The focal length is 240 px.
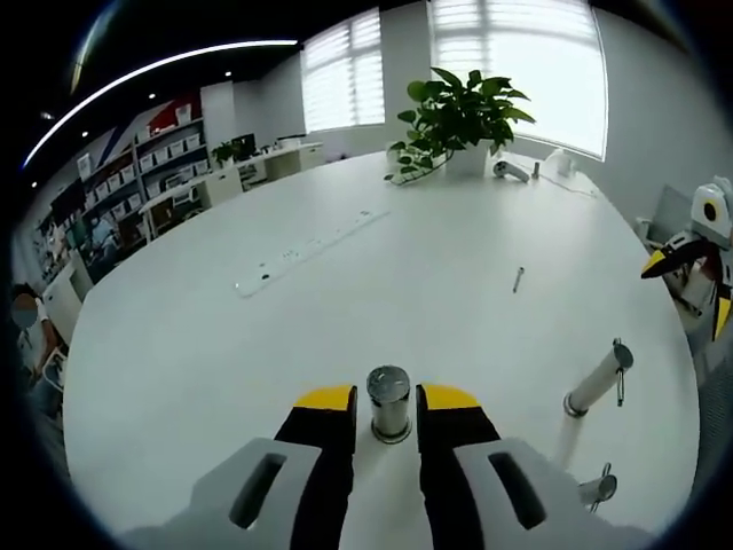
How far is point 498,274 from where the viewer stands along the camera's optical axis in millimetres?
268

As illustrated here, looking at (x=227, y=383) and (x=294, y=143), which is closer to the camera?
(x=227, y=383)

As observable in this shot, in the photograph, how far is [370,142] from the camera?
9.249 ft

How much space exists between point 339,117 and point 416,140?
3.12m

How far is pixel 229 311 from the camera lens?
239mm

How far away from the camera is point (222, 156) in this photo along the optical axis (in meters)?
2.24

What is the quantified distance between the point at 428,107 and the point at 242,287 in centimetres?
73.7

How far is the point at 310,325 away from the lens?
0.22 m

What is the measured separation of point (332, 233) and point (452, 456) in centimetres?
36.2

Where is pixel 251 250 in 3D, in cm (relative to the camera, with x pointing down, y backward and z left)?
(-4.8, -35.4, 21.3)

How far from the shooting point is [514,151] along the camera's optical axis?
1.76 meters

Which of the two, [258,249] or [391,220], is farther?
[391,220]

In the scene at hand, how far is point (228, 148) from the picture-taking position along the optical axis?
2243mm

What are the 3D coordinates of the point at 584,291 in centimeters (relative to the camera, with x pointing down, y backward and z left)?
(1.5, -22.9, -25.7)

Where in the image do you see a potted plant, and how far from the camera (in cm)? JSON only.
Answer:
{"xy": [458, 109], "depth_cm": 53.4}

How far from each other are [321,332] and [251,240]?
0.28 m

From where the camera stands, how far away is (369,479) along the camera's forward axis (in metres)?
0.11

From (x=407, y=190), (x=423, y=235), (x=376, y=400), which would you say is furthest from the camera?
(x=407, y=190)
